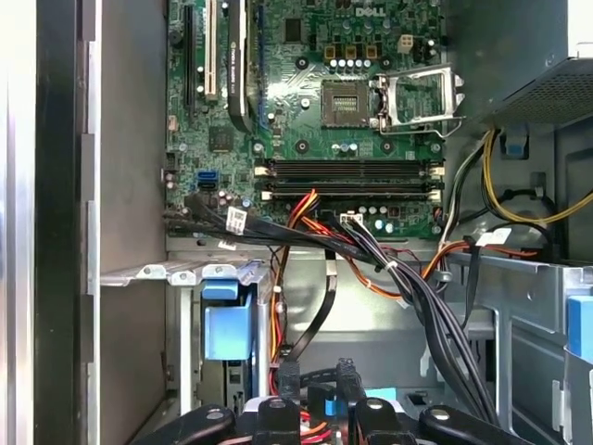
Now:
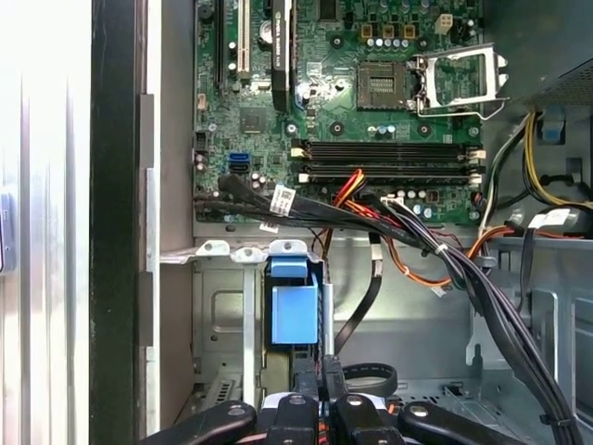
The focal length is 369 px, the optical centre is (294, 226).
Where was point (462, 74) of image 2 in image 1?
[425, 92]
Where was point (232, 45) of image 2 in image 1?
[200, 69]
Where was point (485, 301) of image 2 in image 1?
[428, 317]
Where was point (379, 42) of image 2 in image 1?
[342, 62]
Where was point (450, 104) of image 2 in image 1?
[411, 122]
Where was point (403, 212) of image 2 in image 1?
[358, 229]
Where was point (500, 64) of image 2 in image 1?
[457, 83]
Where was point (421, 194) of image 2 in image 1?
[382, 210]
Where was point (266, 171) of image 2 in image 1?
[234, 188]
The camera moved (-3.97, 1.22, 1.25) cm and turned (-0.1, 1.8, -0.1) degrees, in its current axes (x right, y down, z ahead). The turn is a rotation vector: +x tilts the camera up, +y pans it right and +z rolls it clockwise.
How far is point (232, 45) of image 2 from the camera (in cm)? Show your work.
Same point in image 1: (200, 69)
Lens distortion: small
Corrected for the turn = (200, 69) rotated by (0.1, -1.8, 0.1) degrees = (188, 67)
Shift in x = 188 - 232 = -44 px
Pixels from centre = 188 - 294 = -106 px
Depth = (focal length × move right - pixels from centre × move ahead) / shift = (369 × (-3.97) - (-106) × 1.25) / (-44) = (-1464.93 - (-132.5)) / (-44) = -1332.43 / (-44) = 30.3 cm
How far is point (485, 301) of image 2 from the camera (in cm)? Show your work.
Same point in image 1: (428, 317)
Lens distortion: small
Corrected for the turn = (428, 317) rotated by (0.1, -1.8, 0.1) degrees = (415, 316)
Shift in x = 415 - 485 = -70 px
Pixels from centre = 415 - 294 = 121 px
Depth = (focal length × move right - pixels from centre × move ahead) / shift = (369 × (-3.97) - 121 × 1.25) / (-70) = (-1464.93 - 151.25) / (-70) = -1616.18 / (-70) = 23.1 cm
